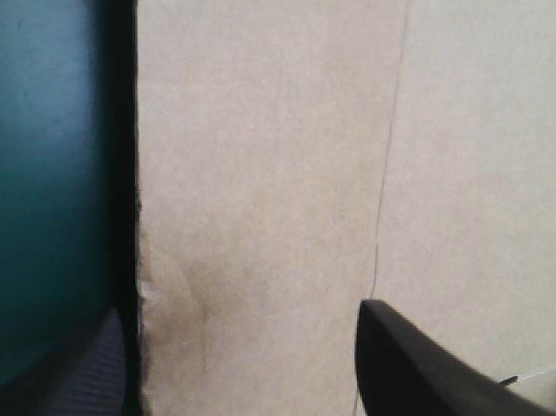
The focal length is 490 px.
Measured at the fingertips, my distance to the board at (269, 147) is 5.8 centimeters.
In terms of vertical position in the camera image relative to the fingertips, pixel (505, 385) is further down.
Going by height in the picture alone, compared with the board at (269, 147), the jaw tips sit lower.
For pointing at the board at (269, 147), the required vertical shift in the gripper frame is up.
